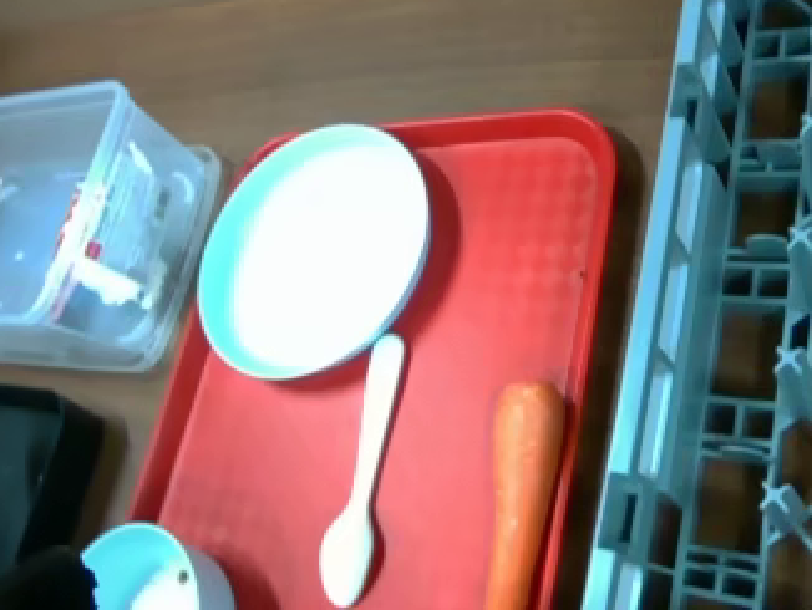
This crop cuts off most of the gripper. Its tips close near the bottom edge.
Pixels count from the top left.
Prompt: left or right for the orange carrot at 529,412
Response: Right.

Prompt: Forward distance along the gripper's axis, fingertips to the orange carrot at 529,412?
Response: About 276 millimeters.

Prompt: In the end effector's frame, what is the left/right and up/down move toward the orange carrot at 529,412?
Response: Right by 25 millimeters, then down by 153 millimeters.

